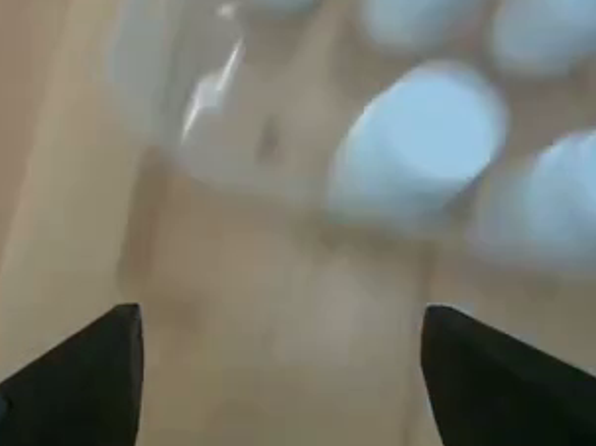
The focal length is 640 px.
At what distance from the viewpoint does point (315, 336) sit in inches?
10.08

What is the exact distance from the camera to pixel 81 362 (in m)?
0.079

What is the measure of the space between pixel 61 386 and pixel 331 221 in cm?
19.6

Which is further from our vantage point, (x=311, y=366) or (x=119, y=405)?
(x=311, y=366)

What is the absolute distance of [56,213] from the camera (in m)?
0.245

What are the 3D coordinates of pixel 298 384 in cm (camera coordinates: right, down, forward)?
(-0.1, 6.4, 25.2)

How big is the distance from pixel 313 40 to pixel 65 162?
4.56 inches

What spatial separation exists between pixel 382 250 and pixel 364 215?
0.71 inches

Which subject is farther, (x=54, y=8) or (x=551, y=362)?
(x=54, y=8)

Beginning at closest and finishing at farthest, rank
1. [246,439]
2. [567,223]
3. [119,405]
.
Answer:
[119,405]
[567,223]
[246,439]

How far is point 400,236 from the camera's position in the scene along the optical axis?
0.266 meters

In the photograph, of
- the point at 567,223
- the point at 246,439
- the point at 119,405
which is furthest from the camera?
the point at 246,439

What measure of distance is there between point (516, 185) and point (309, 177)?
3.09 inches

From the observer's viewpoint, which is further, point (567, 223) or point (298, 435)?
point (298, 435)

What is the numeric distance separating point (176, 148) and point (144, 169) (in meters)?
0.016

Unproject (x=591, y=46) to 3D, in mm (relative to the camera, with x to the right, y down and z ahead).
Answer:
(104, -63, 239)

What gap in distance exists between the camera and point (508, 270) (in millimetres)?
274

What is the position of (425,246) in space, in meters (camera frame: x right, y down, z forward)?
(0.051, 0.010, 0.268)

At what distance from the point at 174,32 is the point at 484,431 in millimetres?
222

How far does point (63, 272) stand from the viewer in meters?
0.242

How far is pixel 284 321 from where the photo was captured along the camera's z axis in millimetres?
254

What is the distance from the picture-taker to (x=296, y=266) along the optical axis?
0.847ft

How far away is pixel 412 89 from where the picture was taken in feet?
0.634
